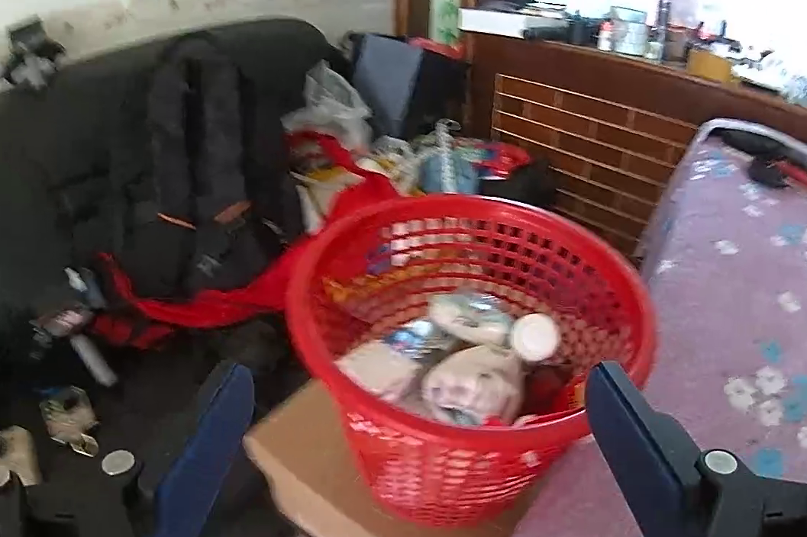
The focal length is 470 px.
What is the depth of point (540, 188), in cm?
111.5
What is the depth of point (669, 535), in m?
0.060
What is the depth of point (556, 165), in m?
1.178
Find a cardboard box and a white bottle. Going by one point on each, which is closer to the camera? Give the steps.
Cardboard box: pixel (333, 487), depth ≈ 33.2 cm
White bottle: pixel (535, 335), depth ≈ 27.9 cm
Depths: 27.9 < 33.2
Answer: white bottle
